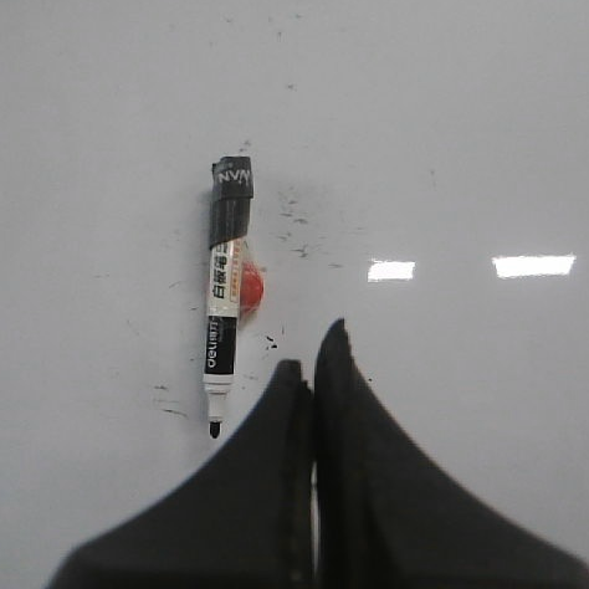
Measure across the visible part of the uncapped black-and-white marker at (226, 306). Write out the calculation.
True size ≈ 14.3 cm
Edges: (221, 432), (234, 156)
Size in the image = √((234 - 221)² + (432 - 156)²) = 276 px
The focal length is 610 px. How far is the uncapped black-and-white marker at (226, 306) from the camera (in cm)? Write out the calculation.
Distance = focal length · true size / size in the image = 610 · 14.3 / 276 = 31.6 cm
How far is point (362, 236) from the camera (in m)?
0.325
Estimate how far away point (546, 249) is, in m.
0.320
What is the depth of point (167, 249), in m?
0.327
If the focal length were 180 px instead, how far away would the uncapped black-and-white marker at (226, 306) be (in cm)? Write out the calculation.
Distance = focal length · true size / size in the image = 180 · 14.3 / 276 = 9.3 cm
